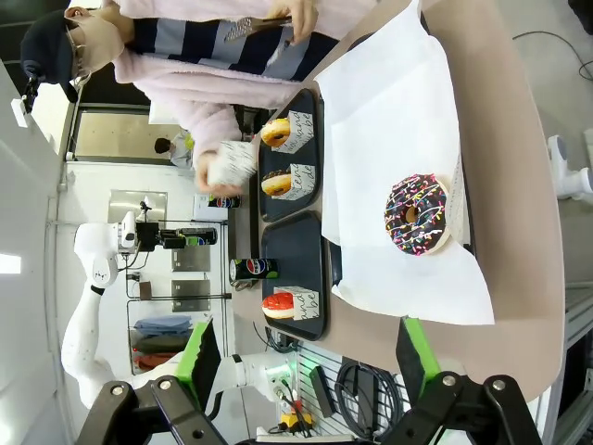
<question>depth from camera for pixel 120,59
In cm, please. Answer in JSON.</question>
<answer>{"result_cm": 64.0}</answer>
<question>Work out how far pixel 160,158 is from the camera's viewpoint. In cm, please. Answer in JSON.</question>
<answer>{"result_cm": 383.6}</answer>
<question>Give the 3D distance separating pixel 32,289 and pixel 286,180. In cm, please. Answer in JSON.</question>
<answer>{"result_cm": 343.5}</answer>
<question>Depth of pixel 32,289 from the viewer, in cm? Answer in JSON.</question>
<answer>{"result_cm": 273.1}</answer>
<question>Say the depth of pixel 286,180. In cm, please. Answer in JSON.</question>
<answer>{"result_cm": 66.4}</answer>
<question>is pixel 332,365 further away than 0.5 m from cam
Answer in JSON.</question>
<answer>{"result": true}</answer>
